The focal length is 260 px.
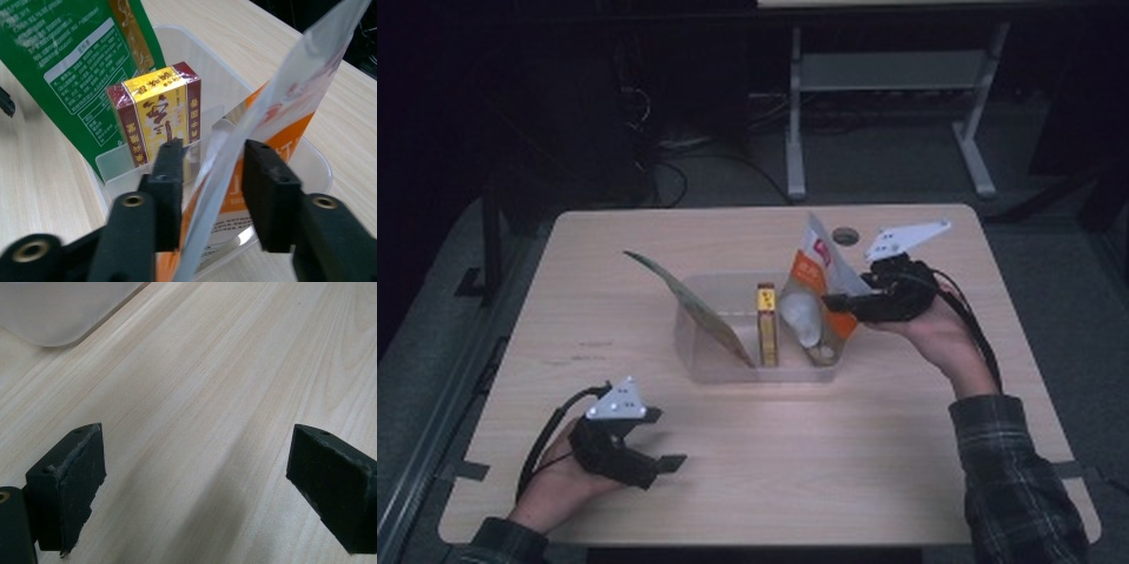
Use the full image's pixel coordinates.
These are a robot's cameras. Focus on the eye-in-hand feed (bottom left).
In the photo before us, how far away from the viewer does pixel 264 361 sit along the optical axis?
16.8cm

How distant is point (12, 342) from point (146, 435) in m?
0.102

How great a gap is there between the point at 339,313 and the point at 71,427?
208 mm

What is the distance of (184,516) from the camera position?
11.9cm

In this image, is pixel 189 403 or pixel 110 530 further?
pixel 189 403

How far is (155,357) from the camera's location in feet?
0.517

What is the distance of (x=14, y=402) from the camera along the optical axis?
0.432 ft

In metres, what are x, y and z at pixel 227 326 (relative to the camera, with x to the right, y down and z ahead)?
(0.027, -0.066, 0.177)

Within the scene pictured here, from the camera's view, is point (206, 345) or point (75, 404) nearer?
point (75, 404)

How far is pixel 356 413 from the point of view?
0.159 m

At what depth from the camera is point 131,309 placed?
6.81 inches

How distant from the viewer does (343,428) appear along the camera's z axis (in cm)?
15.3

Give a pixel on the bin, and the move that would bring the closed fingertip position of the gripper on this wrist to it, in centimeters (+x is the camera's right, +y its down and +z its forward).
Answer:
[43,317], offset (-9.4, -7.3, 4.0)

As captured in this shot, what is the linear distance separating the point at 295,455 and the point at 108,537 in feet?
0.278

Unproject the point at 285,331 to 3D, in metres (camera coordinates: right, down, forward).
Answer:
(0.068, -0.064, 0.183)

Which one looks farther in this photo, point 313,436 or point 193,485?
point 193,485

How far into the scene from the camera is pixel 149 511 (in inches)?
4.61

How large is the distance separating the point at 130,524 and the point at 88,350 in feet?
0.343
